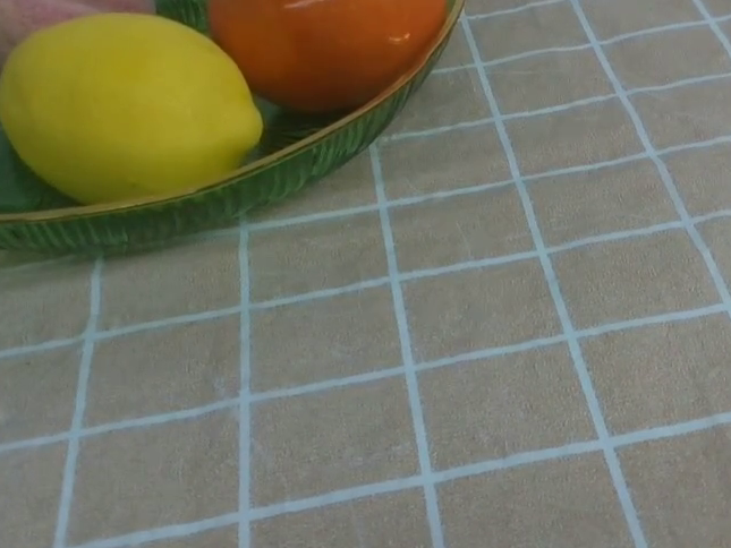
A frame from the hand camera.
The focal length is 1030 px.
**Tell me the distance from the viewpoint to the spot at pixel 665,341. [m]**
0.290m

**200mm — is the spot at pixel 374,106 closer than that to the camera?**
no

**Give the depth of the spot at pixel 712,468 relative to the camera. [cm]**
25.7cm

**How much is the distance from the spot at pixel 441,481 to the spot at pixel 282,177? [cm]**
11.8cm

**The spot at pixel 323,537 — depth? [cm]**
26.3cm

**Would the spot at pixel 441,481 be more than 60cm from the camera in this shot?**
no

